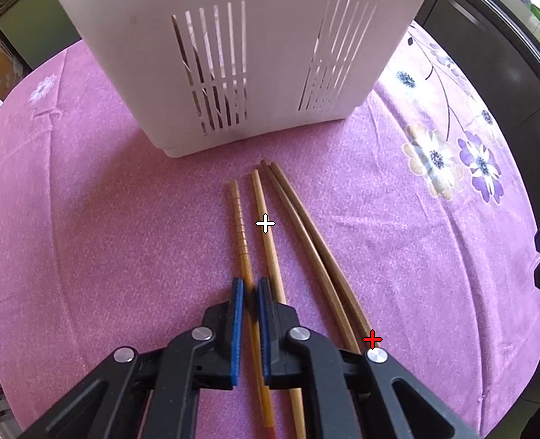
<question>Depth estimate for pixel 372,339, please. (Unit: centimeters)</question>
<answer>roughly 12.1 cm</answer>
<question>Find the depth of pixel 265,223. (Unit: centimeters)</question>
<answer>roughly 13.4 cm</answer>
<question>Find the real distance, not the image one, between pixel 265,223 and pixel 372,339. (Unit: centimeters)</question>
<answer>roughly 9.0 cm</answer>
